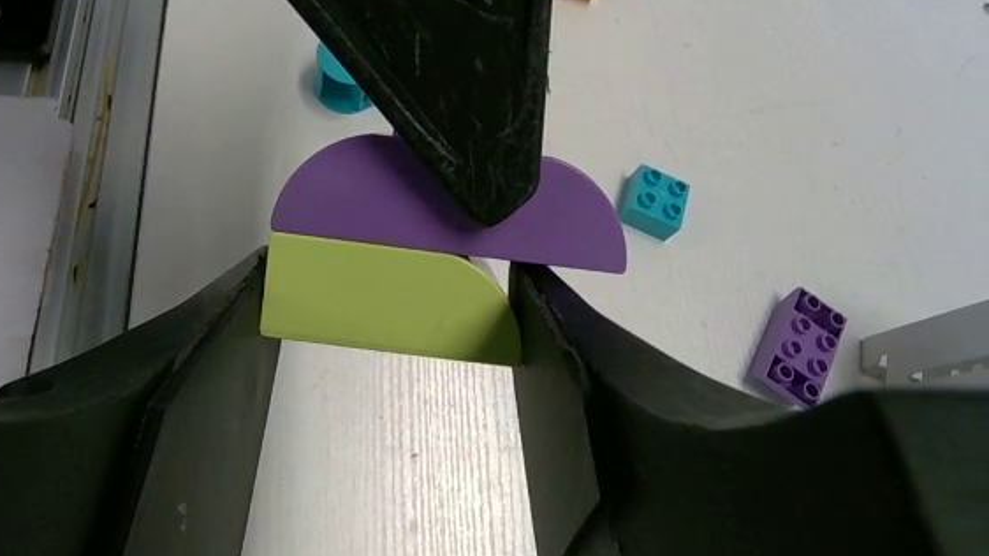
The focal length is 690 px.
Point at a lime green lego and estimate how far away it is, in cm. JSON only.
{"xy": [333, 292], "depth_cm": 12.1}
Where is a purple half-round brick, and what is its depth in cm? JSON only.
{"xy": [365, 189], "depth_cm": 12.1}
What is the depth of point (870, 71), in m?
0.504
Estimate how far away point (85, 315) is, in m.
0.330
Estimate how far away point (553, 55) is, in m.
0.453
